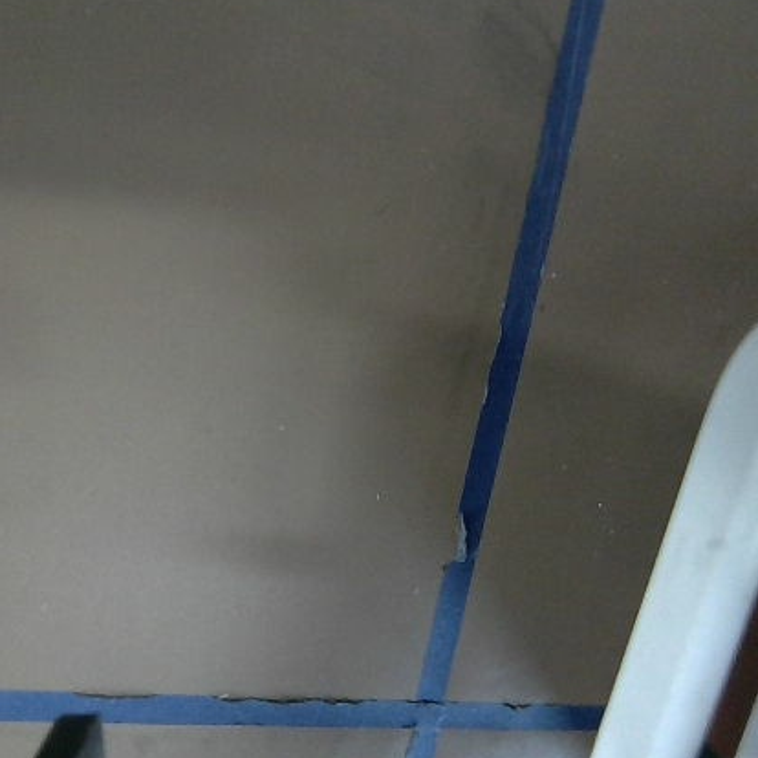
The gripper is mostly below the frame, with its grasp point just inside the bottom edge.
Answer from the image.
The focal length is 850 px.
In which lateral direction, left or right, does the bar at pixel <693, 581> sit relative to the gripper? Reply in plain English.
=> To reach the bar at pixel <693, 581>, the hand has to go right.
